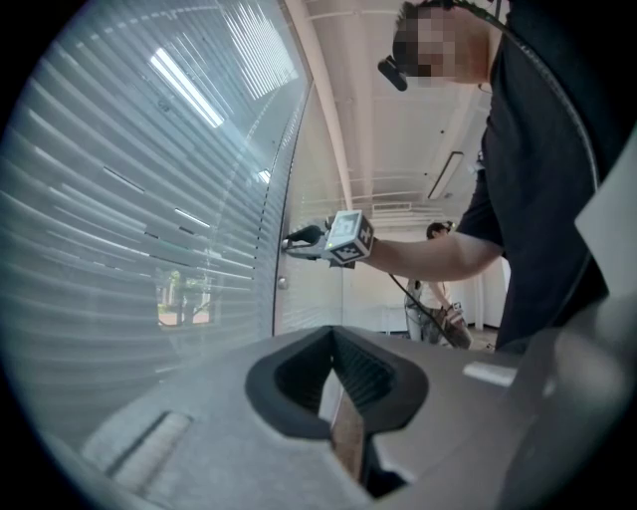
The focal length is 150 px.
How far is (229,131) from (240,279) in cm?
28.0

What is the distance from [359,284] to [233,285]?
2.996 meters

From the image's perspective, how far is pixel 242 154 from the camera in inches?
9.91

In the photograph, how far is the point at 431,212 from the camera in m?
3.137

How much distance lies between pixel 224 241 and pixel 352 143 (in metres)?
2.939

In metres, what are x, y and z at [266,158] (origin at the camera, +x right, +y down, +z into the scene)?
(-0.136, -0.233, 0.325)

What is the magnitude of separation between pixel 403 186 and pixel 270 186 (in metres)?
3.660

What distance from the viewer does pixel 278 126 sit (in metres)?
0.367

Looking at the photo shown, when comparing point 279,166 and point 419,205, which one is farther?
point 419,205

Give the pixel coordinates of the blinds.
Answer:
(130, 230)

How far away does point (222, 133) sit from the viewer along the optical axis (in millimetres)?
196

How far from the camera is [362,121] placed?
1890 mm

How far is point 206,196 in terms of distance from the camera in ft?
0.616

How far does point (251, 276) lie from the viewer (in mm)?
277

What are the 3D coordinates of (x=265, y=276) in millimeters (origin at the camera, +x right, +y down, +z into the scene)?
(-121, 52, 313)

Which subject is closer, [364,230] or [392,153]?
[364,230]

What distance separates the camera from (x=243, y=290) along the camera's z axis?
25.5 cm
